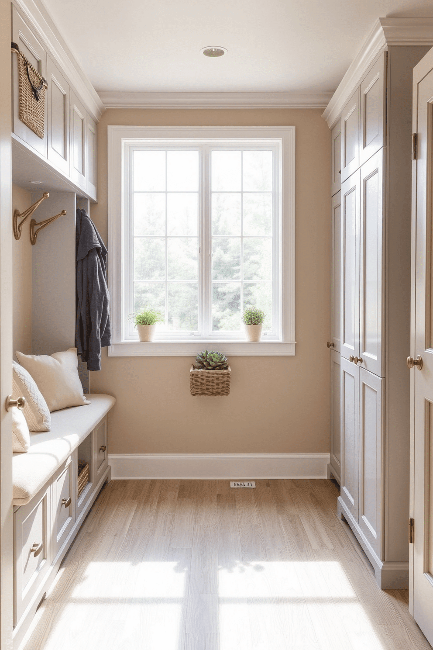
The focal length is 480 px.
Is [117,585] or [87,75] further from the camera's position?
[87,75]

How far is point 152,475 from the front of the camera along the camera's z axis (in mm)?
3406

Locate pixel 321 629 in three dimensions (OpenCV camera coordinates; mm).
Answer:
(408, 1178, 1871)

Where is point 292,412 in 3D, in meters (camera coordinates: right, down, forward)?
(0.53, 0.62, 3.41)

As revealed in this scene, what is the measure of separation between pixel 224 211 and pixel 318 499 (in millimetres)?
2051

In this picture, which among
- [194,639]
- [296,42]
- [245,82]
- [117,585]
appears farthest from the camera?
[245,82]

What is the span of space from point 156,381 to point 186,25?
2140mm

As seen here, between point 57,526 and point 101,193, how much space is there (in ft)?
7.12

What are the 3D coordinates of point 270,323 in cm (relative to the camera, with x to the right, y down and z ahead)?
(39, -1, 349)

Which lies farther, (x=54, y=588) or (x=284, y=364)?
(x=284, y=364)

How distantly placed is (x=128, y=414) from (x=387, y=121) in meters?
2.41

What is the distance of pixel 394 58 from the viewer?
214 centimetres

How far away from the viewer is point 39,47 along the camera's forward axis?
2.18 meters

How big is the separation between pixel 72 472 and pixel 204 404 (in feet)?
3.81

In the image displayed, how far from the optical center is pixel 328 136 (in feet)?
11.0

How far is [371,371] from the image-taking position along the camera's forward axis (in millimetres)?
2314

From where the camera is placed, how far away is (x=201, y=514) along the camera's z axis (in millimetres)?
2852

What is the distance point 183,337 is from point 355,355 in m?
1.31

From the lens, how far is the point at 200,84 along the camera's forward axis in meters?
3.12

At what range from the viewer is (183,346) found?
336 cm

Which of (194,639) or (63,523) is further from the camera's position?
(63,523)

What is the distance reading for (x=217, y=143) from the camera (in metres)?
3.41

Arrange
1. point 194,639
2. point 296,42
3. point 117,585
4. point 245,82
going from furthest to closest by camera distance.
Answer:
1. point 245,82
2. point 296,42
3. point 117,585
4. point 194,639
